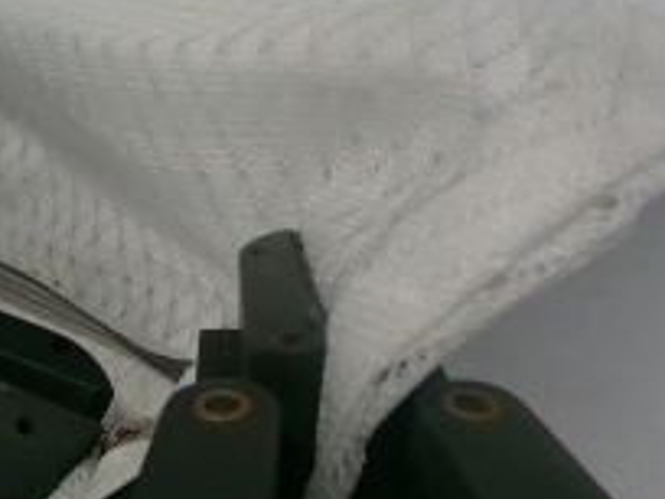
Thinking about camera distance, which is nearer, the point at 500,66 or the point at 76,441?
the point at 76,441

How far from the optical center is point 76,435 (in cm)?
8.2

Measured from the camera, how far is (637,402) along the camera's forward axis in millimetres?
119

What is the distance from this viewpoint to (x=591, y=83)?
0.103m

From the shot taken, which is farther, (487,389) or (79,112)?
(79,112)

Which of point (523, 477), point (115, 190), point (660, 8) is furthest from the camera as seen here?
point (115, 190)

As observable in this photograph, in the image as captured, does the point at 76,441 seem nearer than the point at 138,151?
Yes

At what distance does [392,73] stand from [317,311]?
5.0 cm

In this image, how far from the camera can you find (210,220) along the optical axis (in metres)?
0.130

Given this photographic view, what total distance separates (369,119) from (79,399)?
6.5 cm

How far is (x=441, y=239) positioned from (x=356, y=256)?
0.011 meters

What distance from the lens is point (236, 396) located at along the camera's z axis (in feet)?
0.237

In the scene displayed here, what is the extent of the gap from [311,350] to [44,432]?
0.112 ft

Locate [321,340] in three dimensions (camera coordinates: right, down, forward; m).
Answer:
(-0.002, 0.010, 0.080)

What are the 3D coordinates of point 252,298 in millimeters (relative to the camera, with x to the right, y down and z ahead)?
(-10, 6, 87)

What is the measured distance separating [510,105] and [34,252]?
0.349 feet

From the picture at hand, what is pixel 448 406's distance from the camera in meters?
0.074

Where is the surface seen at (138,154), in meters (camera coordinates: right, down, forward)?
(-0.039, -0.019, 0.139)

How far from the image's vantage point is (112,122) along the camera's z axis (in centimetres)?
14.4

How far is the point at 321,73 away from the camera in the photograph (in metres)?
0.124

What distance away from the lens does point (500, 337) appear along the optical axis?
0.366ft

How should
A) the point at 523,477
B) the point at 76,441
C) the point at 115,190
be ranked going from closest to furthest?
the point at 523,477
the point at 76,441
the point at 115,190

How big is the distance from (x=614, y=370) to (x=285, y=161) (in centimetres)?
6.4
